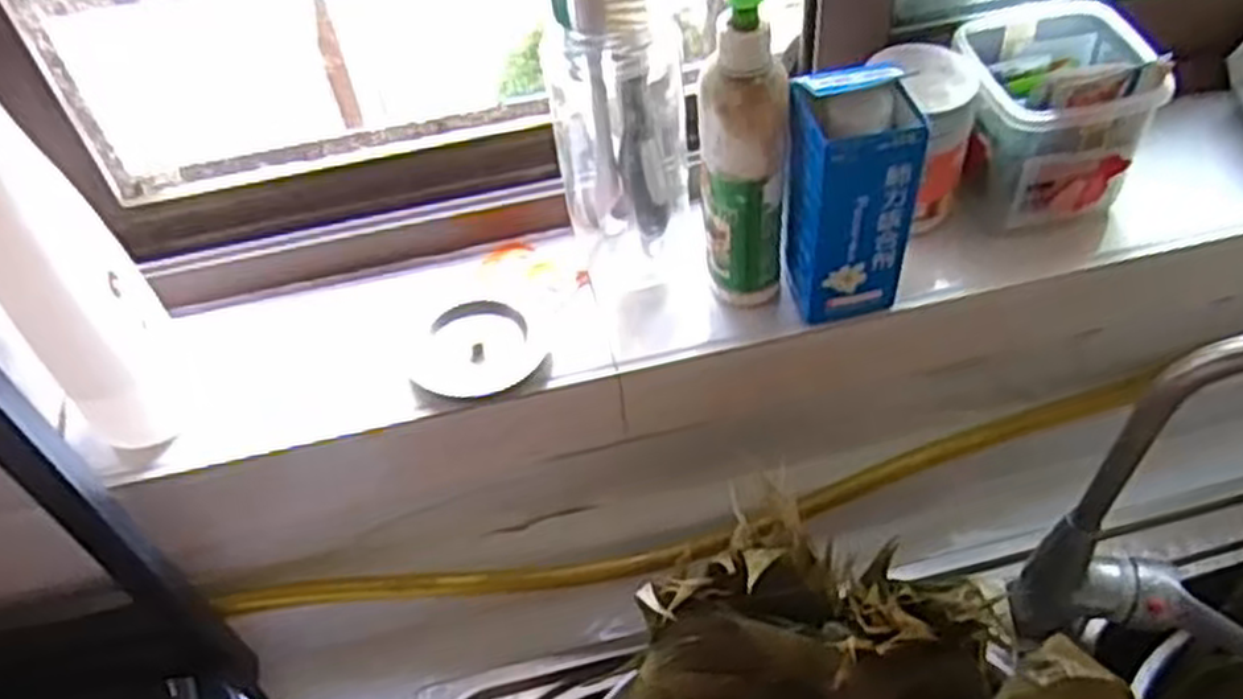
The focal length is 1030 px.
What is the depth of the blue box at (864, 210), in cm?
55.7
